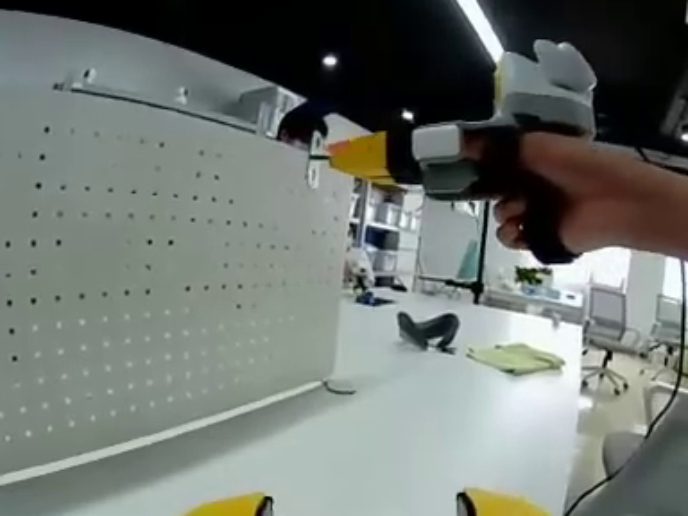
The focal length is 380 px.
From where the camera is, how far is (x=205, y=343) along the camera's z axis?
430 millimetres

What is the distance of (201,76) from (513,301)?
11.249 ft

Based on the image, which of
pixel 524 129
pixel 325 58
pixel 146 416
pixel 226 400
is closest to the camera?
pixel 524 129

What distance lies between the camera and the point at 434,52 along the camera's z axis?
323.2 cm

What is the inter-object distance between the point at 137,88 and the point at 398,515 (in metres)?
3.113

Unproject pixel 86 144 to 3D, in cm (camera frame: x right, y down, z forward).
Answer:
(-24.3, -11.9, 29.0)

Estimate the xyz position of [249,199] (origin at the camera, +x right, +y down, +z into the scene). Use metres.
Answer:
(-0.118, -0.076, 0.466)

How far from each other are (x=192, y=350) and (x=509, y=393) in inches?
22.79

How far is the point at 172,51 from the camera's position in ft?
8.514

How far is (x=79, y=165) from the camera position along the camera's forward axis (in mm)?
288

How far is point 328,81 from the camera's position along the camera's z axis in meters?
3.909

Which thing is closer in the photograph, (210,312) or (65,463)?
(65,463)

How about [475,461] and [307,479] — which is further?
[475,461]

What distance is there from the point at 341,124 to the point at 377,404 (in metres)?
4.421

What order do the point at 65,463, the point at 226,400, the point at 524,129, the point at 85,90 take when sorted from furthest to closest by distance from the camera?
1. the point at 85,90
2. the point at 226,400
3. the point at 65,463
4. the point at 524,129

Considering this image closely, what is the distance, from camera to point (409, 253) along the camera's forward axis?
511.2 cm

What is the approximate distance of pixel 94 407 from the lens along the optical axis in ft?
1.017

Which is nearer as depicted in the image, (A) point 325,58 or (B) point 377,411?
(B) point 377,411

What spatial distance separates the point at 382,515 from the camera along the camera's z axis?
0.961ft

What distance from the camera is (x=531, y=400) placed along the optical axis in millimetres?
618

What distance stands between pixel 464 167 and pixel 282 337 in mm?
395

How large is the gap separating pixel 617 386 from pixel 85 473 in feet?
12.770

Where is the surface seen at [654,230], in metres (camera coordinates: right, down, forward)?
(0.181, -0.025, 0.168)
